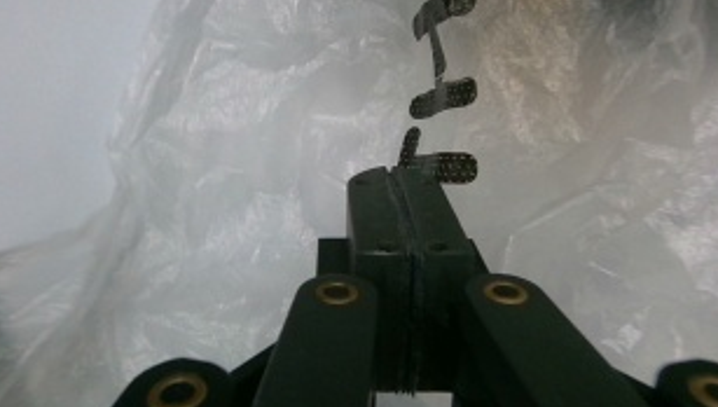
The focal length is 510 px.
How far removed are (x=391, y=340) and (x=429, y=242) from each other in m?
0.017

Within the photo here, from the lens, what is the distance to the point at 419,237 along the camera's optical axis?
0.274ft

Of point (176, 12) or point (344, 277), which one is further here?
point (176, 12)

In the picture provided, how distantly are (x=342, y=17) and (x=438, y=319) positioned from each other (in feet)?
0.379

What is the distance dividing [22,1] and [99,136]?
5.4 centimetres

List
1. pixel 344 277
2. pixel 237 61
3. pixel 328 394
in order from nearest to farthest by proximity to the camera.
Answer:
pixel 328 394
pixel 344 277
pixel 237 61

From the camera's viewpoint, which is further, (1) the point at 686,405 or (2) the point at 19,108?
(2) the point at 19,108

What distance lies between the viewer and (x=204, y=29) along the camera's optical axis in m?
0.160

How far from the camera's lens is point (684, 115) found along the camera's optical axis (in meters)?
0.163

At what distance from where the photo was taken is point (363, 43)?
16.3 centimetres

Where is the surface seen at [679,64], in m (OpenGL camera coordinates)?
(0.104, 0.045, -0.164)

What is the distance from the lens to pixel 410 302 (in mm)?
81

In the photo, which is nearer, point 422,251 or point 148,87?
point 422,251

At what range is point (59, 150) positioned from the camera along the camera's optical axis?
0.137m

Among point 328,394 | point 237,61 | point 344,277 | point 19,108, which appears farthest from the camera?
point 237,61

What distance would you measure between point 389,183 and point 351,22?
0.077 metres

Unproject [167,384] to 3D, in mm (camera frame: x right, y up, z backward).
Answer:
(-22, -21, -58)

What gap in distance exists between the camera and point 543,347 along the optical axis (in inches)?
2.43

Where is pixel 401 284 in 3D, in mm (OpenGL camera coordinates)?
(7, -12, -80)

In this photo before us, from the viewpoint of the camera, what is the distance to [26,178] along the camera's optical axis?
13.2 centimetres

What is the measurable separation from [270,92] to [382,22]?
0.043 m

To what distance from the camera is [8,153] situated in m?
0.133
